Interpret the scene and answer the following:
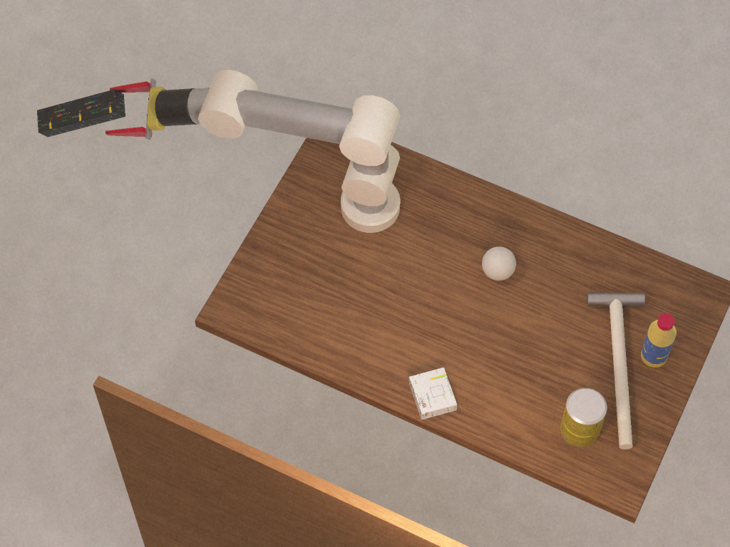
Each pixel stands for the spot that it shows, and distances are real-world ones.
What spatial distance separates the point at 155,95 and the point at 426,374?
764 millimetres

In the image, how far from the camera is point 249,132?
442.1 cm

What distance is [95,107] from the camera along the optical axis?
131.11 inches

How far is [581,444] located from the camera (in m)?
3.111

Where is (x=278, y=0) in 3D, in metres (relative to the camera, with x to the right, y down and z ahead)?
(-0.240, -0.756, 4.635)

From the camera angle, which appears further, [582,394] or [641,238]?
[641,238]

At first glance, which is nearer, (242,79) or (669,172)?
(242,79)

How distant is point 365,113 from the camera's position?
3.098m

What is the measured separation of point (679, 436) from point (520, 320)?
92.4 centimetres

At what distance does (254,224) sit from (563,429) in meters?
0.747

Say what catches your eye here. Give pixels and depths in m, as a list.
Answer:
- ball (498,263): 3.243 m

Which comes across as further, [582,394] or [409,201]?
[409,201]

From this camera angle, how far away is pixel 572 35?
4582mm

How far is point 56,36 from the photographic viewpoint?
4571 mm

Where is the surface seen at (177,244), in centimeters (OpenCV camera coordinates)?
(-47.7, -7.3, 425.5)

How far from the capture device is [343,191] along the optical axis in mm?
3253

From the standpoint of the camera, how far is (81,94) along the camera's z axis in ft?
14.693

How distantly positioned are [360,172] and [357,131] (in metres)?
0.143
